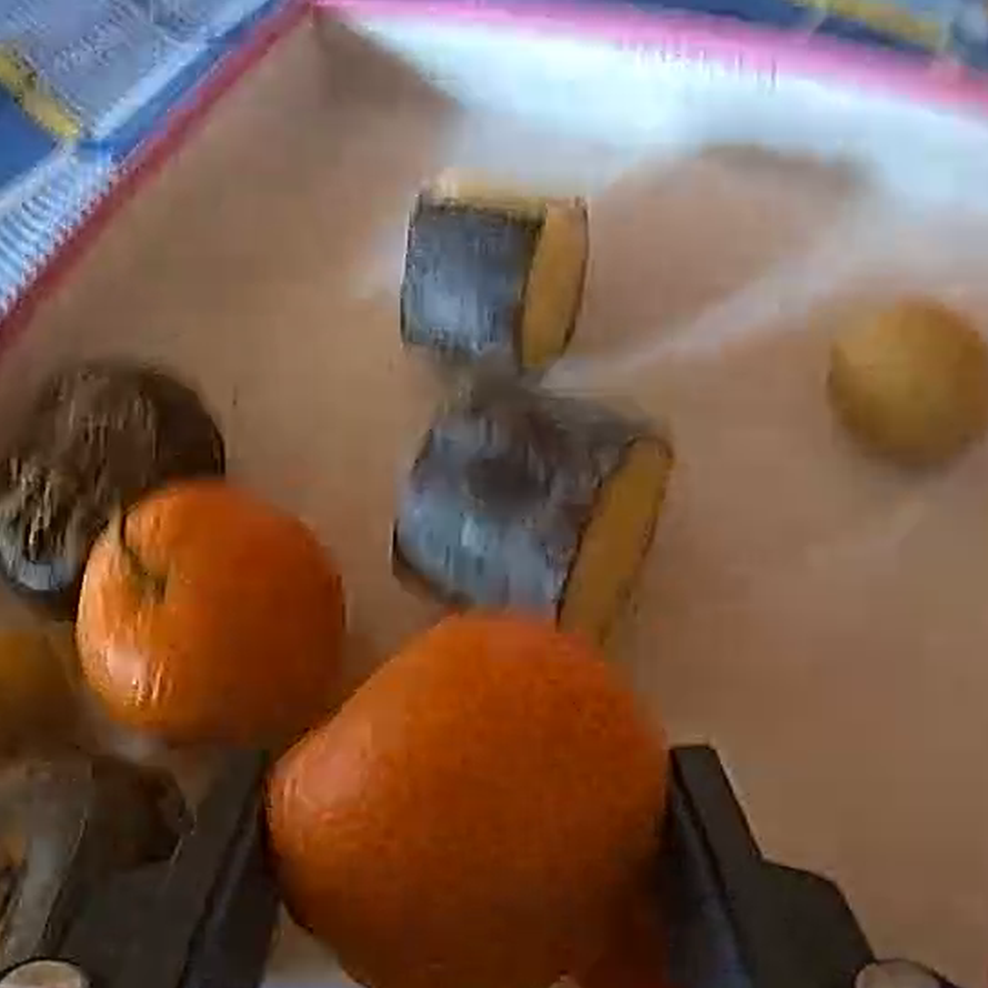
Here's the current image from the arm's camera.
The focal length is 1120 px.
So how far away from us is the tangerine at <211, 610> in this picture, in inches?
5.7
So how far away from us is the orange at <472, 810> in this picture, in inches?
3.6
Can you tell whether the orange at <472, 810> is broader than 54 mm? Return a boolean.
False
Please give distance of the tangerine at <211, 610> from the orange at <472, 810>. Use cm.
6.3
